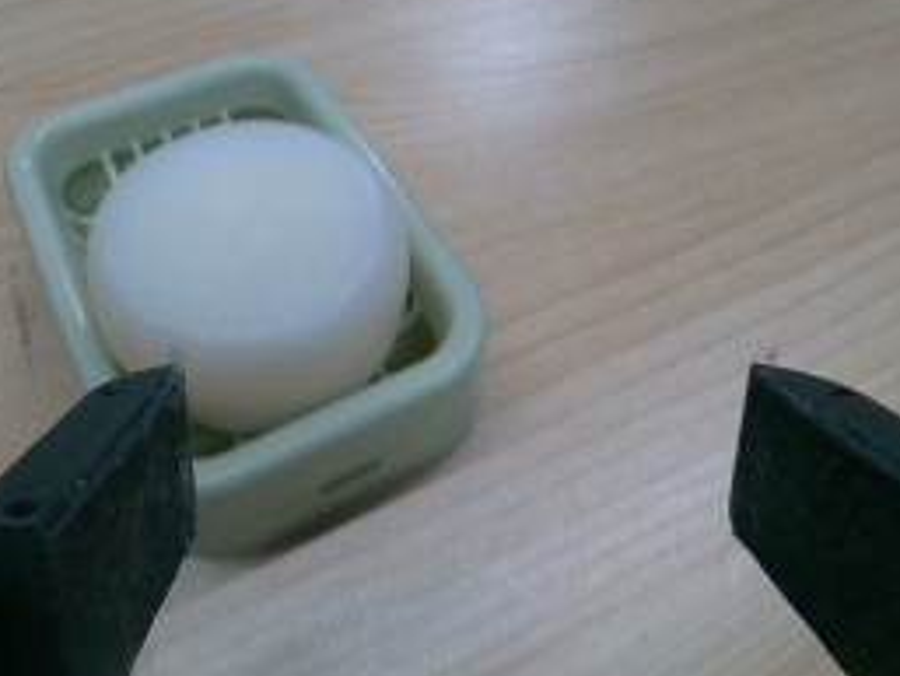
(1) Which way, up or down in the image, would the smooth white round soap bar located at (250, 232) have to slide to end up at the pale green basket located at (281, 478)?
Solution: down
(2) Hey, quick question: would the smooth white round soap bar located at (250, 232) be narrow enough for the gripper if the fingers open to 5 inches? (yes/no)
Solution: yes
